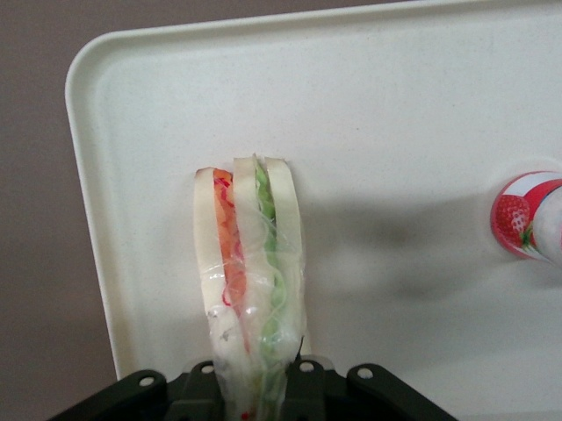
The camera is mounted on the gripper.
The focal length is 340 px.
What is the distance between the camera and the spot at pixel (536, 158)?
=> 0.191 m
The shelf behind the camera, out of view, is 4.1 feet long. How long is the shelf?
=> 4.1 feet
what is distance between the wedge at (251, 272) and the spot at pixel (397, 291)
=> 0.114 m
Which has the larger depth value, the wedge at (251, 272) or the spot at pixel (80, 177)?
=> the spot at pixel (80, 177)
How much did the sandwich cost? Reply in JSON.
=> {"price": null, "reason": "The photo can't show what it cost."}
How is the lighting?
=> The lighting is rather dim and soft, with blurry shadows.
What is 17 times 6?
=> 17 times 6 is 102.
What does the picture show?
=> A black gripper is at a plastic-wrapped sandwich on a pale tray, with a round item bearing a strawberry picture at the right edge.
